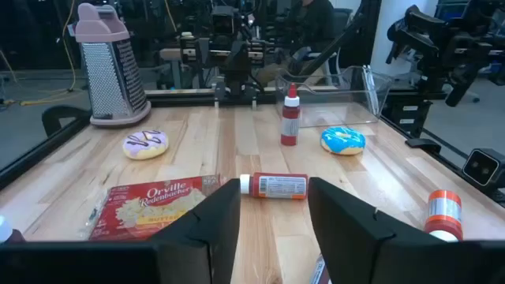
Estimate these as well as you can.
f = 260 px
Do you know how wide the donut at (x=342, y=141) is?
81 millimeters.
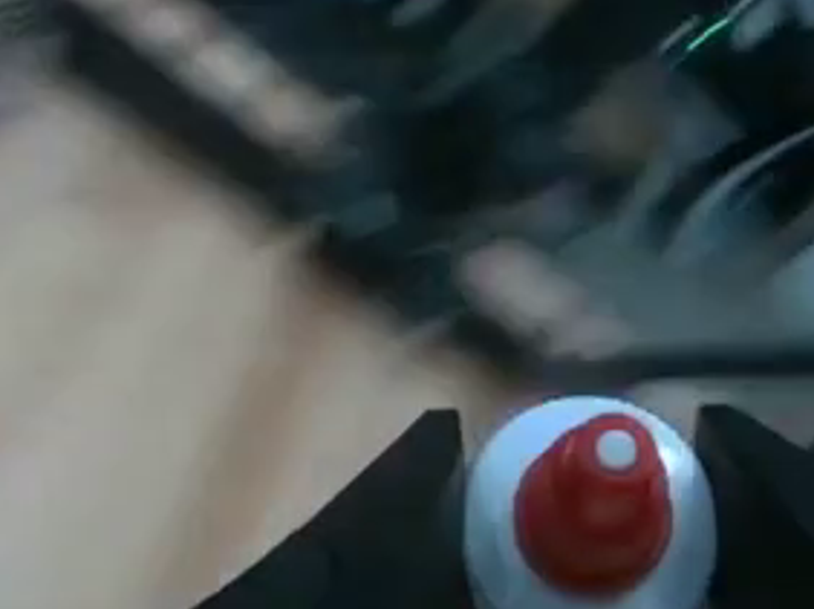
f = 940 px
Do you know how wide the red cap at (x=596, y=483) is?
15 millimeters.
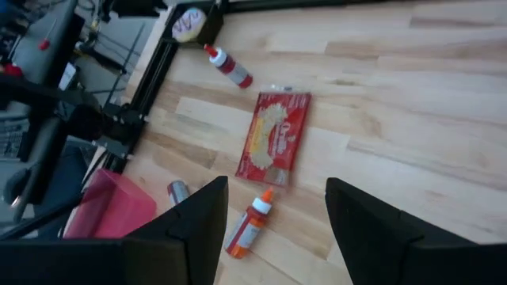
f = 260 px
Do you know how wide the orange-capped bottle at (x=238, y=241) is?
33 millimeters.
